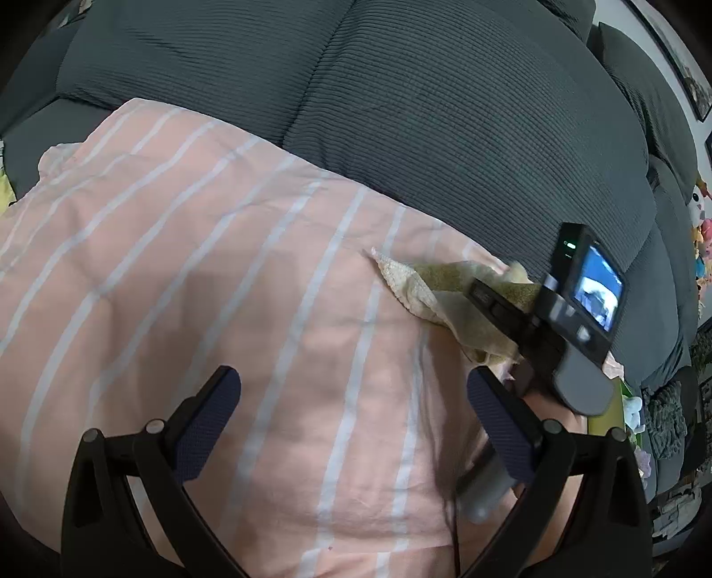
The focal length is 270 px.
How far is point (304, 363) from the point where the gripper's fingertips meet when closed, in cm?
7.1

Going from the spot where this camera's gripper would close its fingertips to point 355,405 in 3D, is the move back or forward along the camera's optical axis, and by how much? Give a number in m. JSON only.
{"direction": "forward", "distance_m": 0.057}

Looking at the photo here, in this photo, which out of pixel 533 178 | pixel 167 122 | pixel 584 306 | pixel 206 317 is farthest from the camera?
pixel 533 178

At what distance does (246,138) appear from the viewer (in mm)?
289

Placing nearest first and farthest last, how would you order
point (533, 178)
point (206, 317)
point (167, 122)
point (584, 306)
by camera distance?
point (584, 306), point (206, 317), point (167, 122), point (533, 178)

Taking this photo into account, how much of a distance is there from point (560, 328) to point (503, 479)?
108mm

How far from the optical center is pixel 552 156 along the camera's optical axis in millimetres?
255

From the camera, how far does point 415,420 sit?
19.7cm

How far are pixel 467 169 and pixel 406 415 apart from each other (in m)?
0.288

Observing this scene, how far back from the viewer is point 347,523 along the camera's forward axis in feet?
0.435

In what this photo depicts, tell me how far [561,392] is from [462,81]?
0.331 metres

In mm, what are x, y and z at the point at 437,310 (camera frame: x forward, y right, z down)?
(244, 75, 17)

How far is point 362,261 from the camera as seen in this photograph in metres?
0.271

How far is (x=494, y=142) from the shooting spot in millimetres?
267

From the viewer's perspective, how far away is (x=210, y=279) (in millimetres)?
193

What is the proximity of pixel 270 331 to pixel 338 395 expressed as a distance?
0.223 ft

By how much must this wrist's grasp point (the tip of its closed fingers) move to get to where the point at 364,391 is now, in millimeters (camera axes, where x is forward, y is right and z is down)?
(66, 7, 39)

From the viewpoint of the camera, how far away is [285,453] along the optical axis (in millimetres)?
149

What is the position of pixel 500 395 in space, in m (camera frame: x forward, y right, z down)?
(0.082, 0.051, 0.036)

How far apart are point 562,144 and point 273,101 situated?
0.383 meters

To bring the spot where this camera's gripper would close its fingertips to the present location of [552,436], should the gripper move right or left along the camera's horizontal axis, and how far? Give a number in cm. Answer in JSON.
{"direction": "right", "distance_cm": 5.7}

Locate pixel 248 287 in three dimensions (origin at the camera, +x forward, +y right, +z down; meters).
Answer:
(0.204, -0.084, -0.004)

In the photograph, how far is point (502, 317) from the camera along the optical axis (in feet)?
0.544

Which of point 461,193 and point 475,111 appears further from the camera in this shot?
point 461,193

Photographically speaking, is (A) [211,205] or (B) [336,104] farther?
(B) [336,104]

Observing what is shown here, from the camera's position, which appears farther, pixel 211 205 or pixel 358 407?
pixel 211 205
